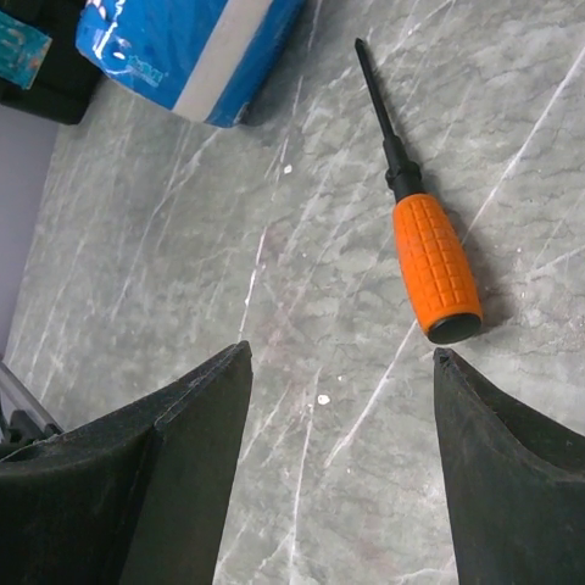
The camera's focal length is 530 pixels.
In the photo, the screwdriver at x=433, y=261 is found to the right of the gripper.
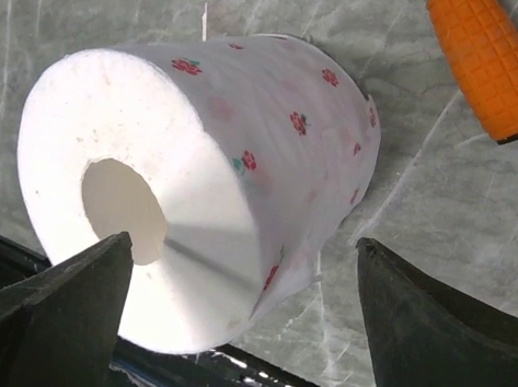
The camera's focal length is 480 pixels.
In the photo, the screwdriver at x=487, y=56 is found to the right of the gripper.
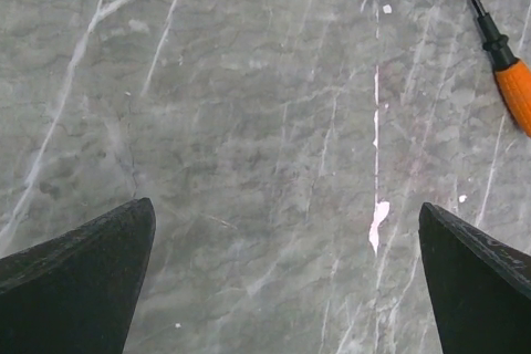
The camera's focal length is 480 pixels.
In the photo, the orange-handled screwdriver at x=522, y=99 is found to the right of the gripper.
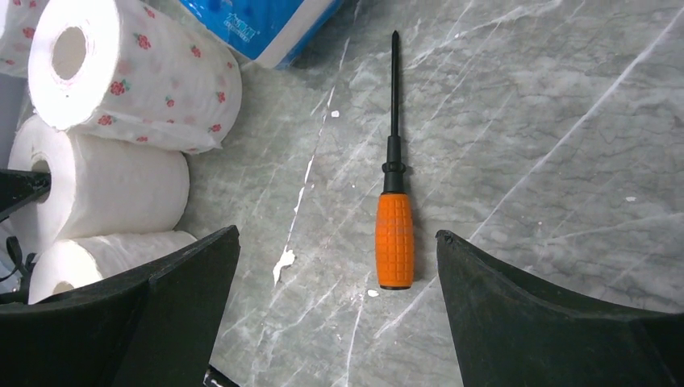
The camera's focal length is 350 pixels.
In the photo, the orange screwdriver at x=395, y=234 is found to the right of the gripper.
